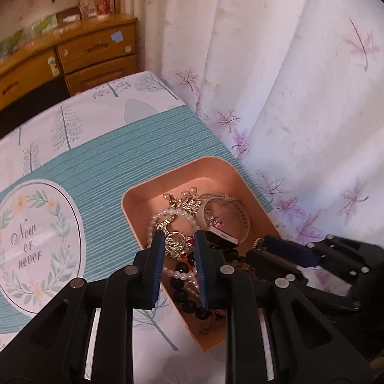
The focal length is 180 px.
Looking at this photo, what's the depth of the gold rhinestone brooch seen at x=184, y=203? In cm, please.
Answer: 21.5
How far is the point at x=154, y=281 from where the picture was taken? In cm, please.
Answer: 7.6
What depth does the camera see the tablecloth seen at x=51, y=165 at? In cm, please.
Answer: 22.3
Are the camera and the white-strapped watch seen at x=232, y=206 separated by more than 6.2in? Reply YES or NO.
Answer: YES
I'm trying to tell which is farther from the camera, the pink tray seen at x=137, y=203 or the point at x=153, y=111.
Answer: point at x=153, y=111
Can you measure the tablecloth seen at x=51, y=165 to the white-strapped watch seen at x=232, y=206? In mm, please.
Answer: 278
